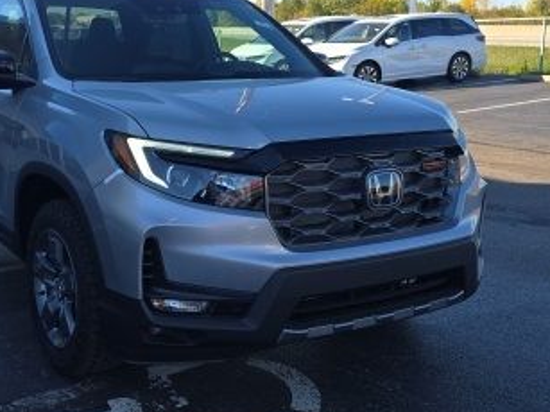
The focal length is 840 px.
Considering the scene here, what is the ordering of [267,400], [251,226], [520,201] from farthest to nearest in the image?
[520,201] → [267,400] → [251,226]

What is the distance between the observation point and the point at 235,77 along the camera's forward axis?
4.47 meters

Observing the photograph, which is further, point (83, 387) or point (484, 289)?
point (484, 289)

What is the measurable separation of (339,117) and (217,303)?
0.96m

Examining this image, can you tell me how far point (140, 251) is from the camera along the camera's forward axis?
3.28 m

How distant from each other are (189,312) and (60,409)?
86cm

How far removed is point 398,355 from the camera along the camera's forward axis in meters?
4.49

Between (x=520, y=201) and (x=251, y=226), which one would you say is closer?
(x=251, y=226)

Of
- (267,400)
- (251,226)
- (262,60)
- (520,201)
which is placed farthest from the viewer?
(520,201)

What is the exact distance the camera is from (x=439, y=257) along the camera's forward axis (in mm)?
3694

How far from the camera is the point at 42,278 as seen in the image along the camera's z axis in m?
4.03

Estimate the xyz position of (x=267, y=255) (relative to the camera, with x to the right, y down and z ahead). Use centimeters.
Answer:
(-3, 19, 327)

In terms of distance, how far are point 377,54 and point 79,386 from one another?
16.6m

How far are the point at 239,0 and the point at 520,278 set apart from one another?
103 inches

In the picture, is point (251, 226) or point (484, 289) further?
point (484, 289)

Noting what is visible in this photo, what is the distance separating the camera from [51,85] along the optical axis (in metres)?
3.98

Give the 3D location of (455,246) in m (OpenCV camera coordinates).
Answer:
(0.76, 0.17, 3.77)

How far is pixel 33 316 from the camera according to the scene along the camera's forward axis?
4.19m

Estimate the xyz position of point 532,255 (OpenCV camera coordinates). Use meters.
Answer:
(1.84, 0.34, 6.45)

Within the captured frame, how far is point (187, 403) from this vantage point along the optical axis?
384 centimetres

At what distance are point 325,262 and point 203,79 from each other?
143 centimetres

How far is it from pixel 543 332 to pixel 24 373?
2.80 m

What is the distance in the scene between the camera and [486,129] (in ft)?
43.8
